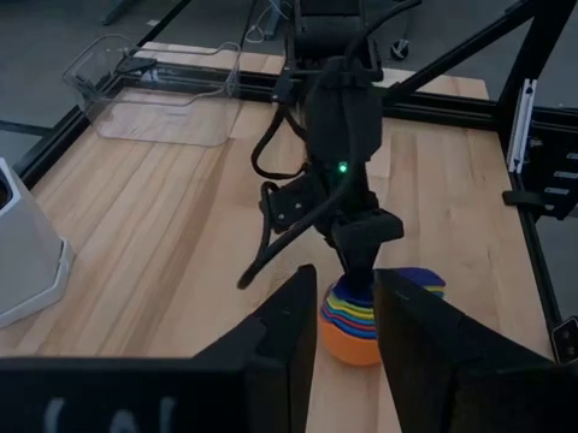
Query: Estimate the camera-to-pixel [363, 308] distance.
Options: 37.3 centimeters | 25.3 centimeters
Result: 37.3 centimeters
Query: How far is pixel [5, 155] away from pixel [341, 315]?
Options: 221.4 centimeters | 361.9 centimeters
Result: 221.4 centimeters
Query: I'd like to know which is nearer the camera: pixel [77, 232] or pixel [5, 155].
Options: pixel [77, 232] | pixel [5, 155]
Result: pixel [77, 232]
